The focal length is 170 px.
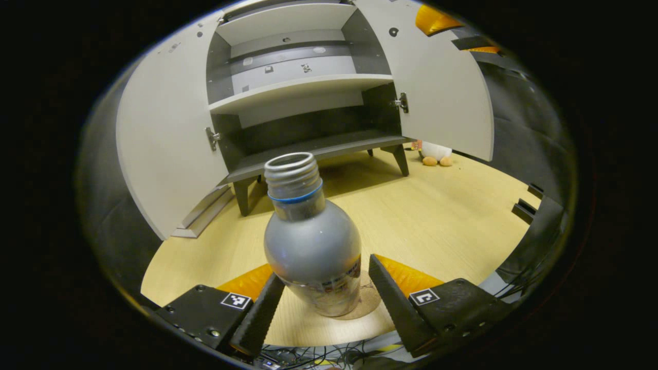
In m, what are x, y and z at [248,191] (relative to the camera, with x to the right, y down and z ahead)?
(-0.275, 0.016, 0.517)

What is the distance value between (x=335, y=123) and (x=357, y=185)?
0.927 feet

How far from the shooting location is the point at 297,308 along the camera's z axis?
154 mm

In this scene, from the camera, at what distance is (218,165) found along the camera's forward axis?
0.283m

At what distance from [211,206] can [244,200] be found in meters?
0.140

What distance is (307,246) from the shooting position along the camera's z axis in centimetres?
8.1

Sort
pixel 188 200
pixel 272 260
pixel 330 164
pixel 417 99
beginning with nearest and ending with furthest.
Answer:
pixel 272 260, pixel 188 200, pixel 417 99, pixel 330 164

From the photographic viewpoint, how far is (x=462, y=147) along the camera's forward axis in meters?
0.196

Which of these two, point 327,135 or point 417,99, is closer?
point 417,99

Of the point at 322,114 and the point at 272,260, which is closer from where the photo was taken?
the point at 272,260

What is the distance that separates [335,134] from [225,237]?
46.3 centimetres

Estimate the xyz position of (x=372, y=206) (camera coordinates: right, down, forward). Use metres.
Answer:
(0.089, 0.045, 0.324)

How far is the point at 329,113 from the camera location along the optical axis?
0.516 metres

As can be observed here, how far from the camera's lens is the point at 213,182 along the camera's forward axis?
251 mm

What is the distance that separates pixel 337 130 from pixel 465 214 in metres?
0.487

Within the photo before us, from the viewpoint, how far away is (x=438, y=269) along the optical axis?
0.158 m

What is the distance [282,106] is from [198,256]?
0.551 meters

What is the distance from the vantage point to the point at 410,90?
0.254 metres

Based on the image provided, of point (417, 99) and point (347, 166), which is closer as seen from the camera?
point (417, 99)

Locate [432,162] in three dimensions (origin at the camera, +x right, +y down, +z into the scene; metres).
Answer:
(0.316, -0.087, 0.422)

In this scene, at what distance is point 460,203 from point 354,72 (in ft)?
2.088

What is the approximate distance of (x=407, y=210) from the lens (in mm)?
286

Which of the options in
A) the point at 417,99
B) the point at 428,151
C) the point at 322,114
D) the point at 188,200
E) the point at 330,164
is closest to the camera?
the point at 188,200
